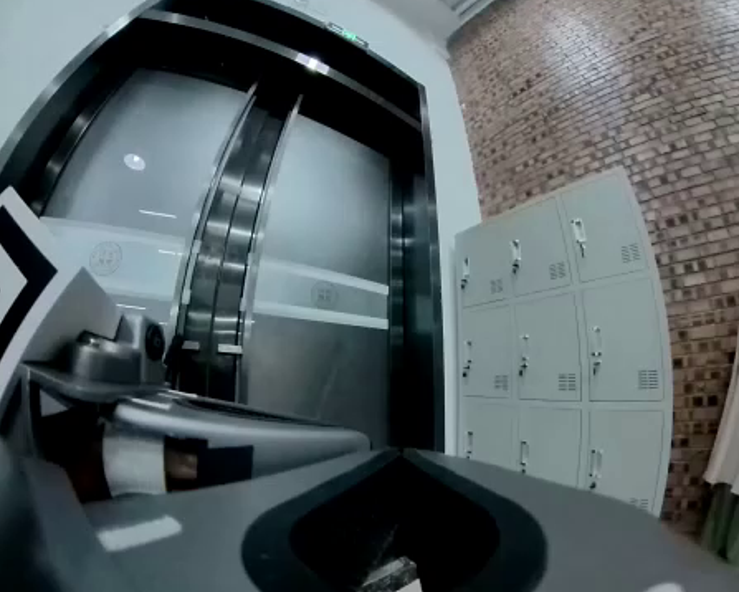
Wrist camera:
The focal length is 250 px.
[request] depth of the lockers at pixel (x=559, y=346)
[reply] Approximately 765 millimetres
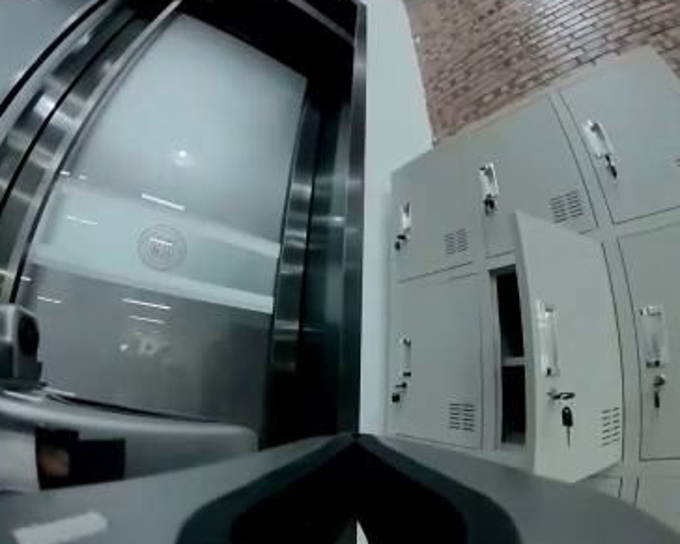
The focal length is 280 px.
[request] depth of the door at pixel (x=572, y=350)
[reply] Approximately 329 millimetres
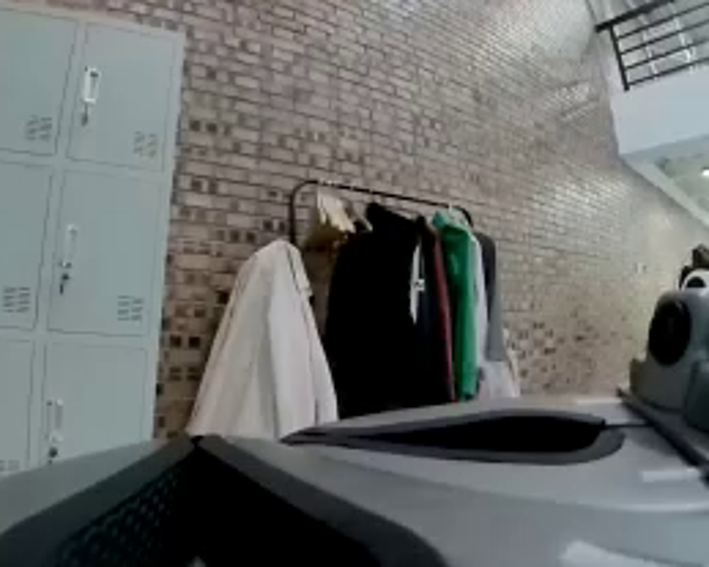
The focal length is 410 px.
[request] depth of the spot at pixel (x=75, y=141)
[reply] Approximately 825 millimetres
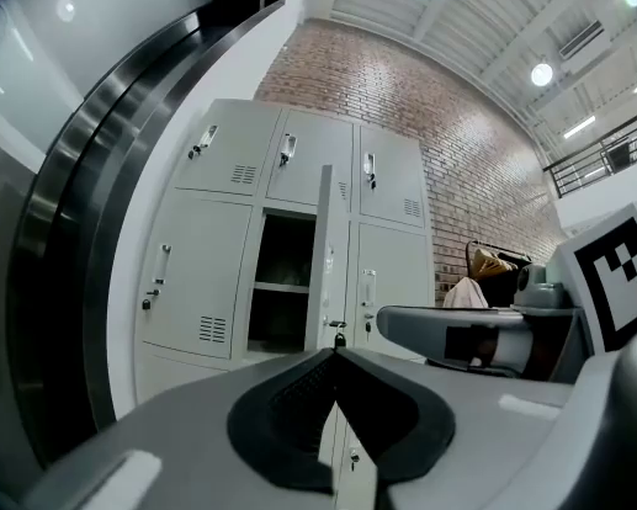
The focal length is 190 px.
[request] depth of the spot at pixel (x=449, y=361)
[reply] Approximately 82 millimetres
